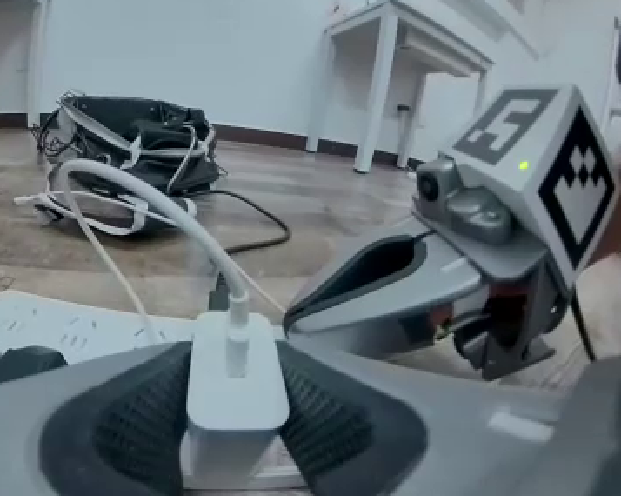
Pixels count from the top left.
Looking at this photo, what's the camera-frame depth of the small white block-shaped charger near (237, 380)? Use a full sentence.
Seen from the camera, the small white block-shaped charger near (237, 380) lies at a depth of 8.4 cm.
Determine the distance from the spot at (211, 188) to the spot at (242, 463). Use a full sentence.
The direct distance between the spot at (211, 188) and the spot at (242, 463) works out to 45.8 cm.
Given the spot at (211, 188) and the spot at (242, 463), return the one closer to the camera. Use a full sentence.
Looking at the spot at (211, 188) and the spot at (242, 463), what sits nearer the lens is the spot at (242, 463).
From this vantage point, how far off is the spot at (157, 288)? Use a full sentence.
The spot at (157, 288) is at a depth of 20.7 cm.
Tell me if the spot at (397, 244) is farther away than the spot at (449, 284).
yes
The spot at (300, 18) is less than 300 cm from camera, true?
yes
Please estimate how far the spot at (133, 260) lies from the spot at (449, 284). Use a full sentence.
As the crow flies, the spot at (133, 260) to the spot at (449, 284) is 26.4 cm.
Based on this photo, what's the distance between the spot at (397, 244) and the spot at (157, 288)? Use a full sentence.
The spot at (157, 288) lies at a distance from the spot at (397, 244) of about 19.6 cm.
